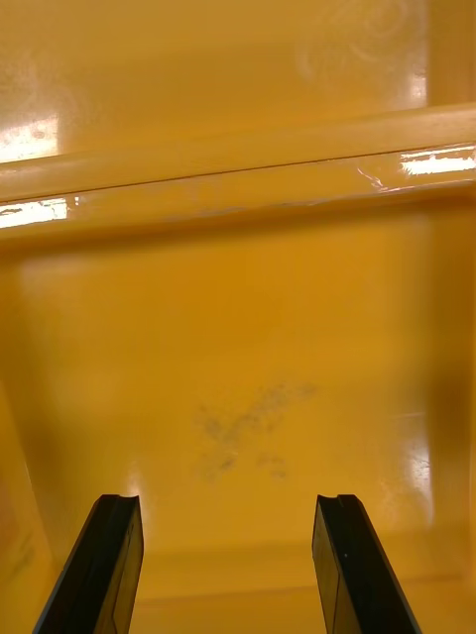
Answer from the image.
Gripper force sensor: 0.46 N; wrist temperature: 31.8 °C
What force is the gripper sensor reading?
0.46 N
Can you tell how far the surface at (321, 345) is from the camera, in cm?
24.3
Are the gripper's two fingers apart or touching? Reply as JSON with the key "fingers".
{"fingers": "apart"}
what depth is the point at (239, 328) at
(Unit: cm)
24.1
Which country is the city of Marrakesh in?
Marrakesh is in Morocco.
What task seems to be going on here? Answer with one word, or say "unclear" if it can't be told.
Unclear
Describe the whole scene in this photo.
The view is filled by glossy yellow-orange surfaces, with a raised ledge or rim running across the upper part and a recessed panel below it. The panel has some grey smudges, and bright reflections show on the shiny edges. Two dark gripper fingers reach in from the bottom of the picture.
